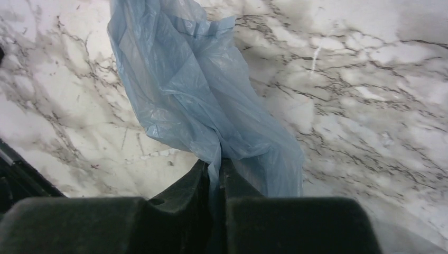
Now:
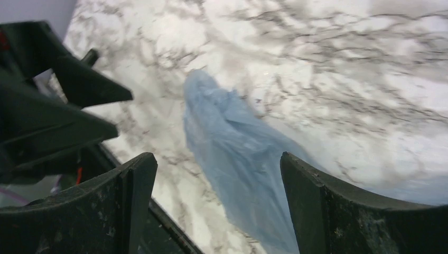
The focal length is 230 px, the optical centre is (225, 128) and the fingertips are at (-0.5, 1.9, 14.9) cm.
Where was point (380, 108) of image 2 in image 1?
[400, 169]
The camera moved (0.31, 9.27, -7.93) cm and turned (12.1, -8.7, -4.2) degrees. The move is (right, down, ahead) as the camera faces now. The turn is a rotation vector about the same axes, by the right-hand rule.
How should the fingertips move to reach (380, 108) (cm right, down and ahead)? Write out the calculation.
Match in image 1: (400, 169)
Lens distortion: small
Without the rotation = (400, 169) rotated by (-12.1, 8.7, 4.2) degrees = (474, 250)
Shift in y = 250 - 108 = 142 px
Pixels from centre = 250 - 128 = 122 px
Depth = (focal length * move down - pixels from centre * move ahead) / shift = (230 * 9.27 - 122 * (-7.93)) / 142 = (2132.1 - (-967.46)) / 142 = 3099.56 / 142 = 21.8 cm
Right of the camera ≈ 14.9 cm
Down from the camera ≈ -1.9 cm
From the fingertips = (right, down, depth) - fingertips = (14.9, -1.9, 21.8) - (-0.5, 1.9, 14.9) = (15.4, -3.8, 6.9) cm
Would closing now pinch that exact spot? no
